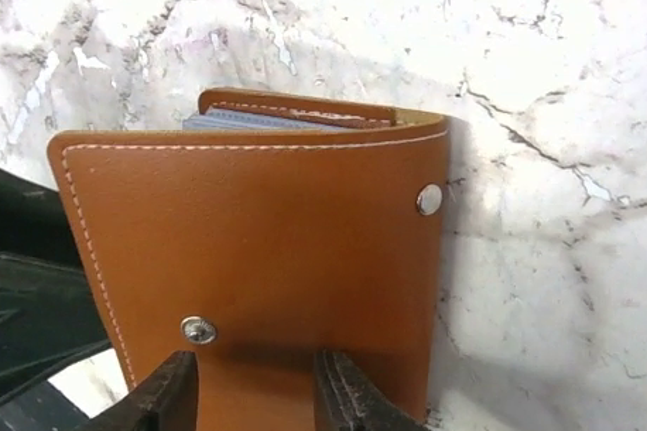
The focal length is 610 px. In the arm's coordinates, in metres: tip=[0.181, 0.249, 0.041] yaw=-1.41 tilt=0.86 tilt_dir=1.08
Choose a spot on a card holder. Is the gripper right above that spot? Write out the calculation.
Card holder: at (257, 232)
Spot straight below the gripper: (257, 362)
Gap right in the image ≈ 0.006 m
Gap up in the image ≈ 0.036 m
Image right, in the arm's axes = (cos(yaw), sin(yaw)) = (cos(-1.41), sin(-1.41)) = (0.160, -0.987)
Image up, in the arm's axes = (-sin(yaw), cos(yaw)) = (0.987, 0.160)
Move = gap right · image right + gap up · image up = 0.006 · (0.160, -0.987) + 0.036 · (0.987, 0.160) = (0.036, 0.000) m
Target = tip + move = (0.181, 0.249) + (0.036, 0.000) = (0.217, 0.249) m
Length of the move = √(0.036² + 0.000²) = 0.036 m
Lined up (within 0.02 m)? 0.036 ≥ 0.02, so no
